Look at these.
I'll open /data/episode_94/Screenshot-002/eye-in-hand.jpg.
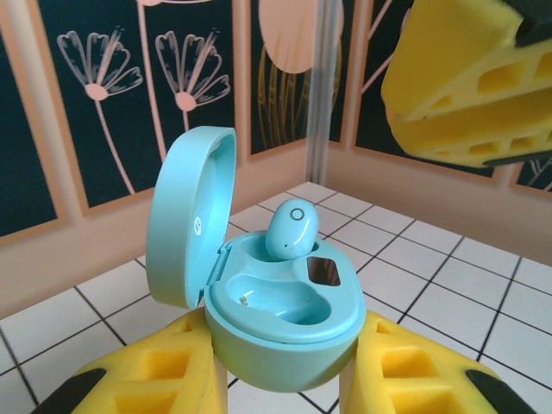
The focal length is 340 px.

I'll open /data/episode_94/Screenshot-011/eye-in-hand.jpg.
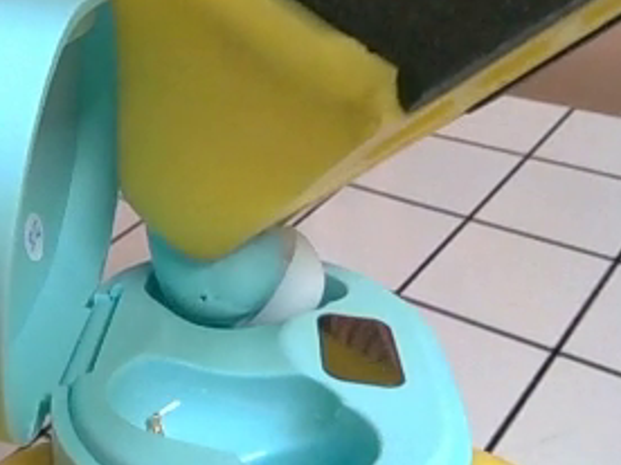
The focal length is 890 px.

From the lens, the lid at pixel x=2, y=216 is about 6.1cm away.
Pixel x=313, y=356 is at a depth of 9.2cm.
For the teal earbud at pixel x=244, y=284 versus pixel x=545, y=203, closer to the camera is the teal earbud at pixel x=244, y=284.
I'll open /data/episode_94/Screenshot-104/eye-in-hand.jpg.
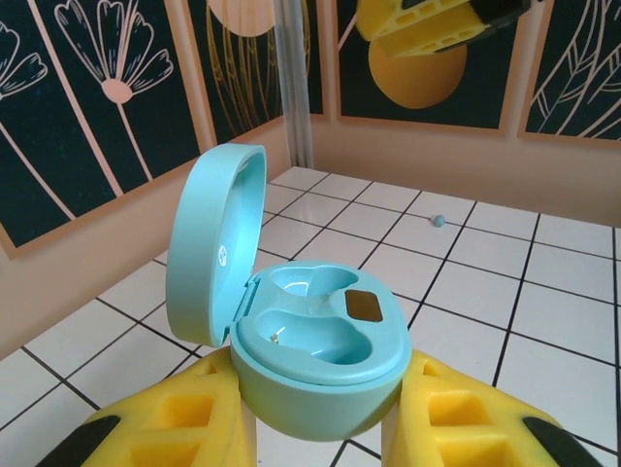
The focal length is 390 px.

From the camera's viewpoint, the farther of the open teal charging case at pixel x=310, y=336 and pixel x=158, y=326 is pixel x=158, y=326.
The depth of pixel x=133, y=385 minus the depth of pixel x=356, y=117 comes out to -38.6cm.
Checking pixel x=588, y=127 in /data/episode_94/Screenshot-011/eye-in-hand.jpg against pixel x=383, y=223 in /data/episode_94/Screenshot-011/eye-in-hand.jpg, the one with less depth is pixel x=383, y=223 in /data/episode_94/Screenshot-011/eye-in-hand.jpg.
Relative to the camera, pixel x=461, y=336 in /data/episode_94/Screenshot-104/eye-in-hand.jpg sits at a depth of 43.0cm.
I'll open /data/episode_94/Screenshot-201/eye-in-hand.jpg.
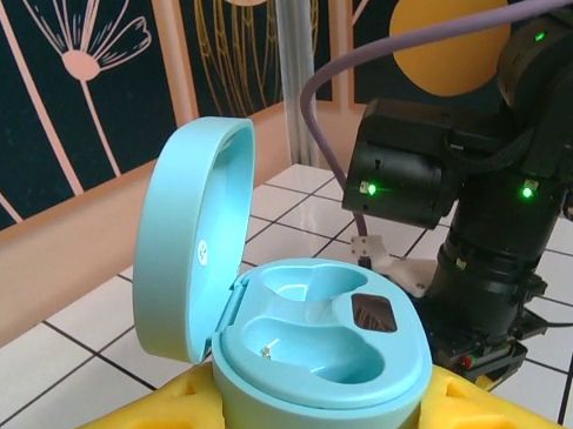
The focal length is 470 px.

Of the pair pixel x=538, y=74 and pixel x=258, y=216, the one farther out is pixel x=258, y=216.
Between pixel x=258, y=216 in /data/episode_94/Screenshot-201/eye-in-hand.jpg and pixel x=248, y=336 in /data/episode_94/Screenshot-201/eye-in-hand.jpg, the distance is 61.3cm.
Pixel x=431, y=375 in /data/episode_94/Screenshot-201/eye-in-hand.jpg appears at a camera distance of 7.9cm.
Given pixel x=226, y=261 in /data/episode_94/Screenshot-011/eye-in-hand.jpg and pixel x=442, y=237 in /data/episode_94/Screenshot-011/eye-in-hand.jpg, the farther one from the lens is pixel x=442, y=237 in /data/episode_94/Screenshot-011/eye-in-hand.jpg.
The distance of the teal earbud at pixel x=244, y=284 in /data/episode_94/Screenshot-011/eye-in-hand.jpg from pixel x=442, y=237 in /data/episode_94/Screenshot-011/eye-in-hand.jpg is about 51.2cm.
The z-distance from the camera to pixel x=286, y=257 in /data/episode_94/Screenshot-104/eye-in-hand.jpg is 58.3cm.
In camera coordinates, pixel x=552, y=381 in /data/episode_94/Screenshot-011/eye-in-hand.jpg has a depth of 48.7cm.
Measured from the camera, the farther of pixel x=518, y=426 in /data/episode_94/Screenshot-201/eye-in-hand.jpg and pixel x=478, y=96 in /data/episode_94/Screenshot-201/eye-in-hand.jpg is pixel x=478, y=96 in /data/episode_94/Screenshot-201/eye-in-hand.jpg.
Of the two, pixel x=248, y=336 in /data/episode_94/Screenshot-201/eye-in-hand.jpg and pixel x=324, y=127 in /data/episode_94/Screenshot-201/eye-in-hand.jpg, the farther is pixel x=324, y=127 in /data/episode_94/Screenshot-201/eye-in-hand.jpg.
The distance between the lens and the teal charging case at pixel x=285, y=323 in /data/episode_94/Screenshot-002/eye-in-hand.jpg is 7.1cm.
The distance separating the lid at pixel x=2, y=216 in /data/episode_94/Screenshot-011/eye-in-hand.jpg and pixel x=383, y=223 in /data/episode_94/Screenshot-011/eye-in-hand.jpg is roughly 56.9cm.
